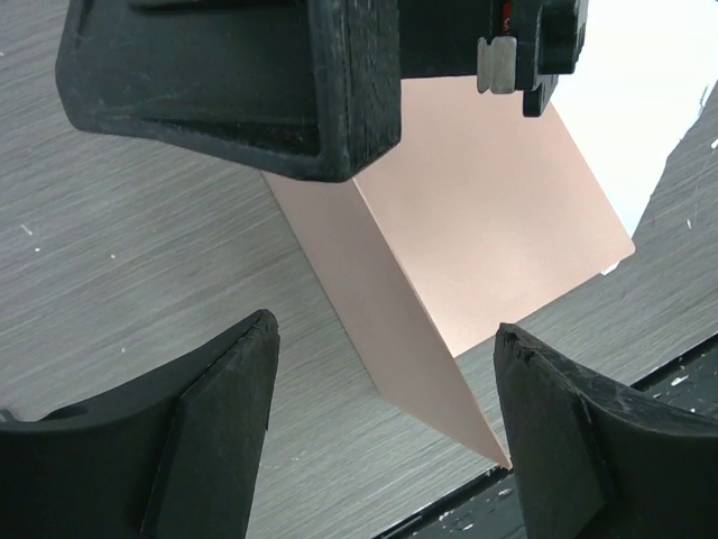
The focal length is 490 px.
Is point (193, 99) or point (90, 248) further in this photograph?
point (90, 248)

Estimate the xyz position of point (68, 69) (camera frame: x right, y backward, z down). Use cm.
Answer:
(-5.7, -10.0, -4.0)

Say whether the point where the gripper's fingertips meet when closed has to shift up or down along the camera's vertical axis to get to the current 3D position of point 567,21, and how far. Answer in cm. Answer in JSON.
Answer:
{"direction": "up", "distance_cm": 5.9}

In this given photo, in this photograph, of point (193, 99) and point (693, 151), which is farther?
point (693, 151)

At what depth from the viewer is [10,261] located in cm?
39.0

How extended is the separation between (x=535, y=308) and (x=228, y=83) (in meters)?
0.364

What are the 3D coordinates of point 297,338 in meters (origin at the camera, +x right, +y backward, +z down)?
(-0.048, -0.391, 0.055)

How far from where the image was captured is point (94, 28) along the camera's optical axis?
3.65 inches

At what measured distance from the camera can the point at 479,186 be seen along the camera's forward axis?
1.345ft

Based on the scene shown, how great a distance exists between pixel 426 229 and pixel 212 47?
0.332 metres

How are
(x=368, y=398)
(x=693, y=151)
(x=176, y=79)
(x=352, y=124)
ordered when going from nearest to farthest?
(x=352, y=124)
(x=176, y=79)
(x=368, y=398)
(x=693, y=151)

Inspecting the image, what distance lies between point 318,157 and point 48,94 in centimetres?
43.6

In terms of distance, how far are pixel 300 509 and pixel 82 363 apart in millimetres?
200

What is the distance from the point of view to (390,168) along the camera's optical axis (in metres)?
0.409

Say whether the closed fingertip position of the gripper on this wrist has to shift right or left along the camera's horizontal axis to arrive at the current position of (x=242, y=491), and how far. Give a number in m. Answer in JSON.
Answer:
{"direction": "left", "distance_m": 0.036}

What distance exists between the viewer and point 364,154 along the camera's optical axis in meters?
0.067

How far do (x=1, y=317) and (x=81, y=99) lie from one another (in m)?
0.361

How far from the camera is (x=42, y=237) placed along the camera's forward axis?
0.393 meters

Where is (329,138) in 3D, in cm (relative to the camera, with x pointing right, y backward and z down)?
(-0.4, -6.3, -1.7)

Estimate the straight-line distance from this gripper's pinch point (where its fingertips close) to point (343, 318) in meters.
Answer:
0.223

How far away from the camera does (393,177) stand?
40.8cm

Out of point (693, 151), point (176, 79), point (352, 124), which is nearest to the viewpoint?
point (352, 124)

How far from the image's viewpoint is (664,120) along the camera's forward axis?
42.6 cm

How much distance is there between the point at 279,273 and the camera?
0.397m

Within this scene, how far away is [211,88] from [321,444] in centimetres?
34.1

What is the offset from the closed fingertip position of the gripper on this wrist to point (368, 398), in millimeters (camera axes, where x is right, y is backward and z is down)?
(0, -240, 84)

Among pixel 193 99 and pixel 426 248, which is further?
pixel 426 248
